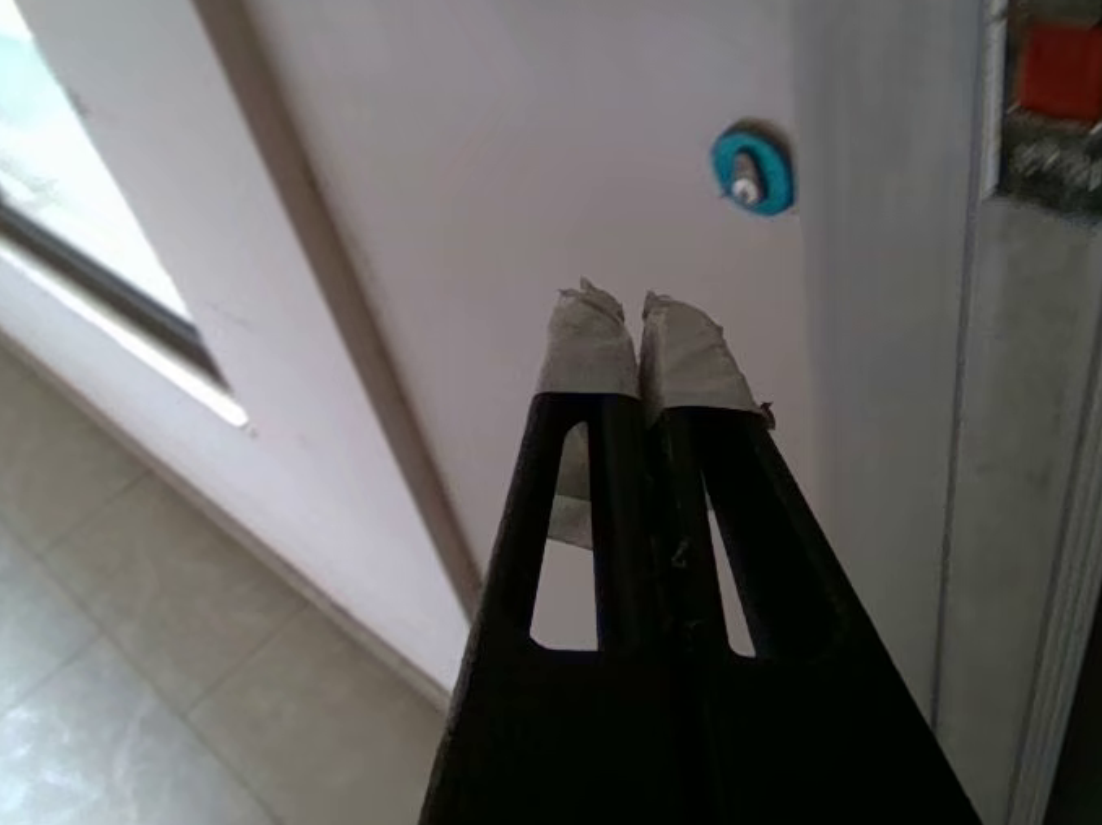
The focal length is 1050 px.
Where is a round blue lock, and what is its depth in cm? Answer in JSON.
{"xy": [753, 159], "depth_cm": 51.4}
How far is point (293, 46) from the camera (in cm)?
76.5
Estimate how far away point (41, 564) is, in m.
2.140
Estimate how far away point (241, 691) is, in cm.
180.8
